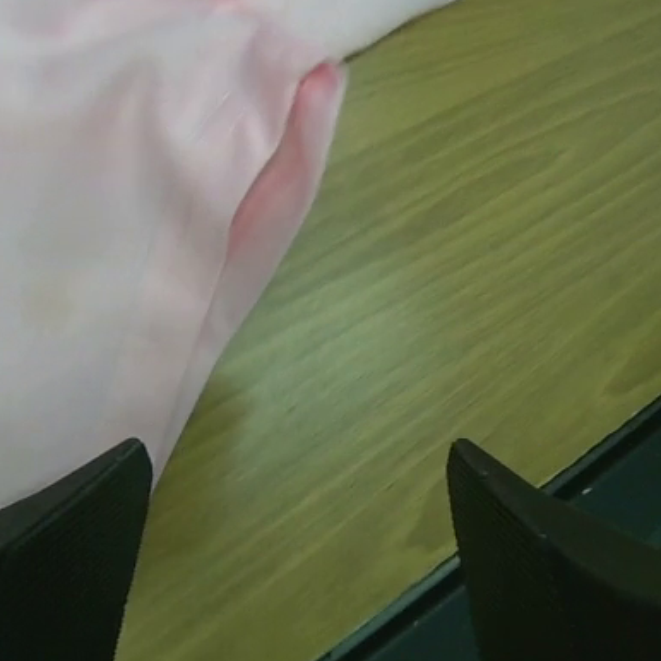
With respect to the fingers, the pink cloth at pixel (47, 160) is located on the left.
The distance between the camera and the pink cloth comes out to 177 millimetres.
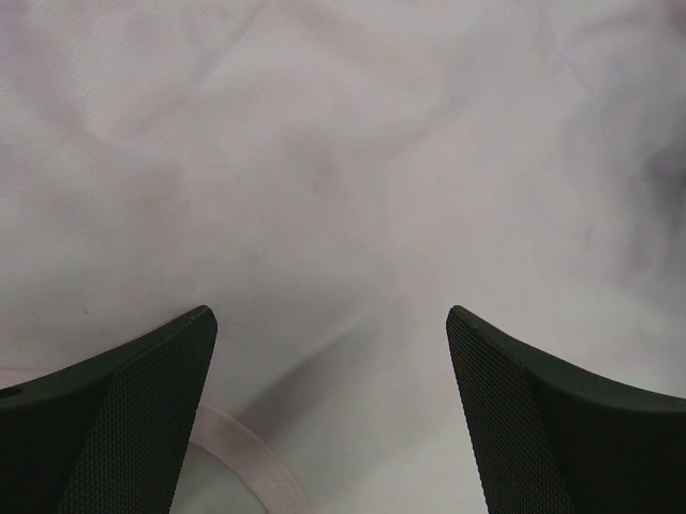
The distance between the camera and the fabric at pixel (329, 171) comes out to 178 millimetres.
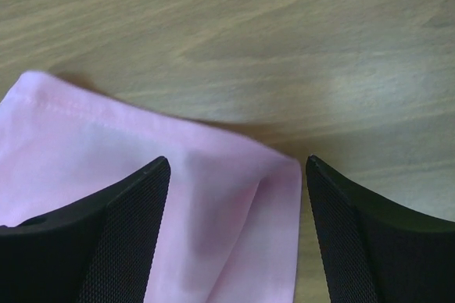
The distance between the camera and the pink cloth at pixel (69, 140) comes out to 186 millimetres.
